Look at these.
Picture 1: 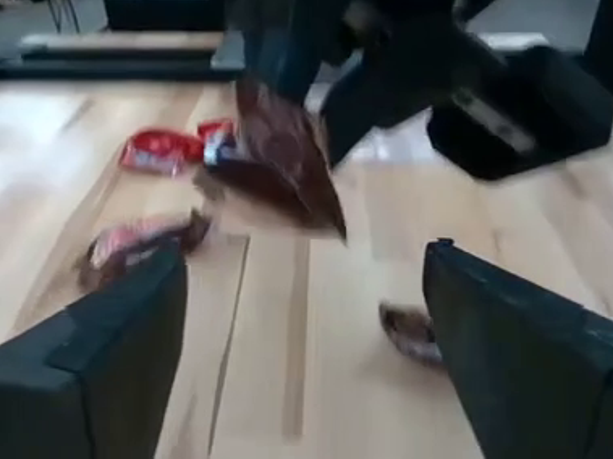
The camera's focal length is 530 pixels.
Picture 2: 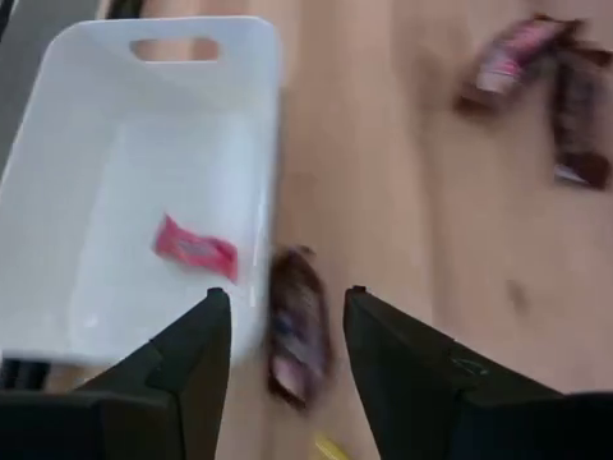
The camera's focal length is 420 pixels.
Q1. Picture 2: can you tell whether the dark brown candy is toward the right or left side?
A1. right

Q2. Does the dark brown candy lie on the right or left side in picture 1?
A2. left

